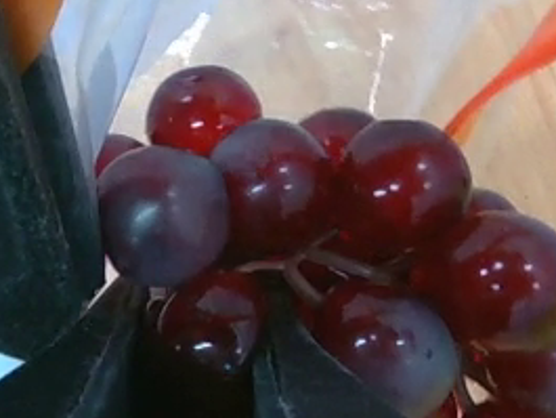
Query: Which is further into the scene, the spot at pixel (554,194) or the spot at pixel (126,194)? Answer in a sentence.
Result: I'd go with the spot at pixel (554,194).
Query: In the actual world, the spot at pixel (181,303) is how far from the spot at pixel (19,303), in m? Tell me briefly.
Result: roughly 0.023 metres
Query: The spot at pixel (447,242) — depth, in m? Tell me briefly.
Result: About 0.121 metres from the camera.
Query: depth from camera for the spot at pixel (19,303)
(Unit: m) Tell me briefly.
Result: Roughly 0.103 metres.
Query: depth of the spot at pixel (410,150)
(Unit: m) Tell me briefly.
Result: Looks like 0.121 metres.
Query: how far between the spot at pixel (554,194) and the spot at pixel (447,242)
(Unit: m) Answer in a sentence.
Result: They're about 0.240 metres apart.
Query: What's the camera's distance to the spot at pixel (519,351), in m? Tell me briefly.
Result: Roughly 0.121 metres.
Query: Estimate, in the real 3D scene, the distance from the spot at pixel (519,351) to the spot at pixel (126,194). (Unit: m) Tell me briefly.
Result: Estimated: 0.061 metres.
